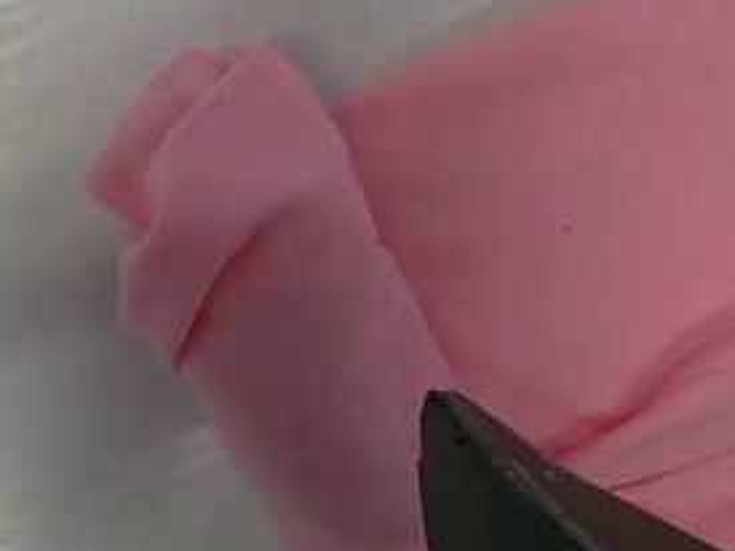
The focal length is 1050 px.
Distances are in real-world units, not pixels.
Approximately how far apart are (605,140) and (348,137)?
5.4cm

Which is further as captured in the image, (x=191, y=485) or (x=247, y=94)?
(x=191, y=485)

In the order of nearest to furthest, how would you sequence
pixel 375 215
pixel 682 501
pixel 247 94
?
pixel 247 94 → pixel 375 215 → pixel 682 501

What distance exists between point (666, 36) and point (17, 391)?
14.8cm

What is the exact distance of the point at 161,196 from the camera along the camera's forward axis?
18.7 cm

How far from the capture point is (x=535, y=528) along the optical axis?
3.86 inches

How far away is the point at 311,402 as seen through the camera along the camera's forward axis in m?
0.20

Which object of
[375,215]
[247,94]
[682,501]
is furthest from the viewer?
[682,501]

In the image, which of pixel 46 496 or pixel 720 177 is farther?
pixel 720 177

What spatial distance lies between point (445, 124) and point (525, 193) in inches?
0.88

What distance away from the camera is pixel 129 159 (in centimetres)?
19.5

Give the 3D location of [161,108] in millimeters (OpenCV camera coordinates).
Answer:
(-39, -32, 195)

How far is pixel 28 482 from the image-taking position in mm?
203

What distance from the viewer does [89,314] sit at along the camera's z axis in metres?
0.20

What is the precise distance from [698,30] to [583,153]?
1.34 inches

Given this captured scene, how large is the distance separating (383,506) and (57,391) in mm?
69

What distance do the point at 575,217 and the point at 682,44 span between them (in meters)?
0.04

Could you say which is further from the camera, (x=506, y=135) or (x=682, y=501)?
(x=682, y=501)

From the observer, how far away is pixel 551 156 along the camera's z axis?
0.716 feet

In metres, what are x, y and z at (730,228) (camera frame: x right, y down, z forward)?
(0.076, -0.010, 0.231)

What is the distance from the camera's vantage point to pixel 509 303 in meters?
0.22

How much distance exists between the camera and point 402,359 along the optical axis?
20.8 centimetres

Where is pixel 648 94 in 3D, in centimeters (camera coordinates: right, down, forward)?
(5.6, -3.7, 22.1)
